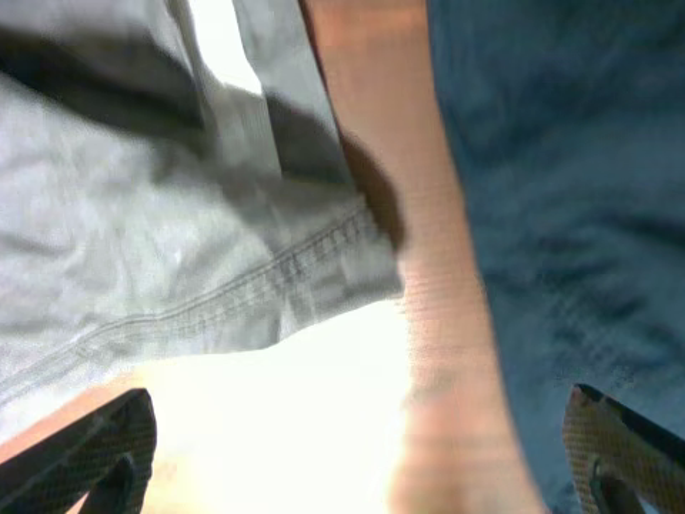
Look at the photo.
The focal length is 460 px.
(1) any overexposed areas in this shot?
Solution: Yes, blown-out glare at the bottom, left of centre
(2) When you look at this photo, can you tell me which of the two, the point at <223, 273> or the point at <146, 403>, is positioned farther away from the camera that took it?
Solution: the point at <223, 273>
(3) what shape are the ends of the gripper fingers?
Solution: Tapered with blunt tips
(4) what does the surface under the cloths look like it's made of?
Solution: It looks like wood, or a wood-effect finish.
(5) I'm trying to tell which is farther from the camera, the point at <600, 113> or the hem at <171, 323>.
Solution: the hem at <171, 323>
